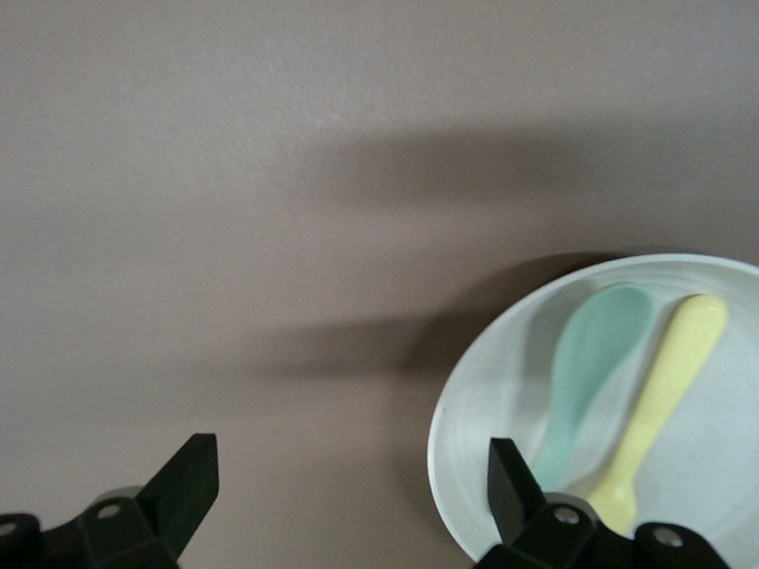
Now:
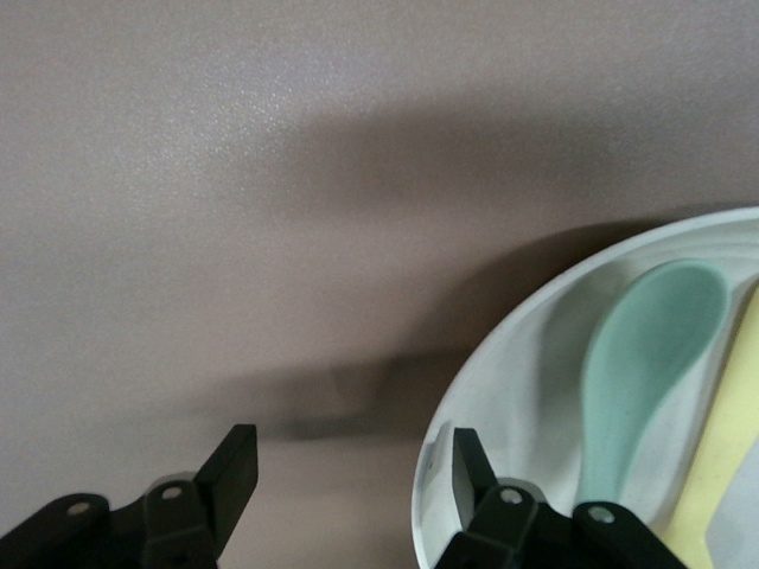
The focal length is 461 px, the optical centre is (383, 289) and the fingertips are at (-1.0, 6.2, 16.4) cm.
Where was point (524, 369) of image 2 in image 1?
[516, 347]
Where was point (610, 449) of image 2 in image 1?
[569, 409]
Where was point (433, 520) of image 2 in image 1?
[441, 451]
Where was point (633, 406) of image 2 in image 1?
[588, 380]
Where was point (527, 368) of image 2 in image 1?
[517, 346]
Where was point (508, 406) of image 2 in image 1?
[501, 374]
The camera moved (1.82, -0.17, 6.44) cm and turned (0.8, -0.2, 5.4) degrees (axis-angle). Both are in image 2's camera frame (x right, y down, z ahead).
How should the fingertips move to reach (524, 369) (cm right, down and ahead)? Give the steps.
Same point in image 1: (516, 347)
Lens distortion: small
Without the rotation = (516, 347) rotated by (-0.8, 0.2, -5.4) degrees = (523, 341)
Disparity in y = 341 − 369 = -28 px
Pixels from centre = 341 − 289 = 52 px
Depth = (focal length × move down − pixels from centre × move ahead) / disparity = (461 × (-0.17) − 52 × 6.44) / (-28) = (-78.37 − 334.88) / (-28) = -413.25 / (-28) = 14.8 cm
Right of the camera = (x − centre x) × depth / focal length = (524 − 383) × 14.8 / 461 = 4.5 cm
Down from the camera = (y − centre y) × depth / focal length = (369 − 289) × 14.8 / 461 = 2.6 cm
Offset = (right, down, depth) − fingertips = (4.5, 2.6, 14.8) − (-1.0, 6.2, 16.4) = (5.5, -3.6, -1.6) cm
Would the fingertips close on that exact spot? no
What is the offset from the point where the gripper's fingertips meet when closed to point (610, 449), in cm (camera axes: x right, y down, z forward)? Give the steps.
Same point in image 1: (569, 409)
Lens distortion: small
Without the rotation = (569, 409) rotated by (-0.8, 0.2, -5.4) degrees = (582, 398)
Disparity in y = 398 − 449 = -51 px
Pixels from centre = 398 − 289 = 109 px
Depth = (focal length × move down − pixels from centre × move ahead) / disparity = (461 × (-0.17) − 109 × 6.44) / (-51) = (-78.37 − 701.96) / (-51) = -780.33 / (-51) = 15.3 cm
Right of the camera = (x − centre x) × depth / focal length = (610 − 383) × 15.3 / 461 = 7.5 cm
Down from the camera = (y − centre y) × depth / focal length = (449 − 289) × 15.3 / 461 = 5.3 cm
Offset = (right, down, depth) − fingertips = (7.5, 5.3, 15.3) − (-1.0, 6.2, 16.4) = (8.5, -0.9, -1.1) cm
Would the fingertips close on that exact spot? no
